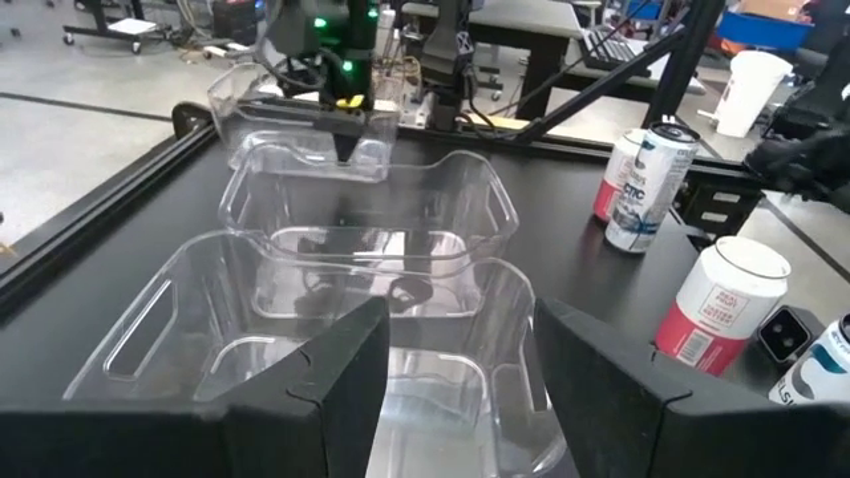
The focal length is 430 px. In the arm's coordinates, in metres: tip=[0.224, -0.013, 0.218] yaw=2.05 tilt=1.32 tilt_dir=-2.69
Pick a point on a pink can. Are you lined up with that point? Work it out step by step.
Pink can: pixel (733, 290)
Going straight down, the gripper lands: below the picture
Error right in the picture: about 0.243 m
Error up in the picture: about 0.177 m
Picture right, in the arm's axes = (cos(yaw), sin(yaw)) = (cos(2.05), sin(2.05)) = (-0.461, 0.887)
Picture up, in the arm's axes = (-sin(yaw), cos(yaw)) = (-0.887, -0.461)
Move = error right * picture right + error up * picture up = 0.243 * (-0.461, 0.887) + 0.177 * (-0.887, -0.461) = (-0.269, 0.134) m
New position = tip + move = (0.224, -0.013) + (-0.269, 0.134) = (-0.045, 0.121) m
Length of the move = sqrt((-0.269)^2 + 0.134^2) = 0.301 m
Lined up (within 0.02 m)? 0.301 >= 0.02, so no
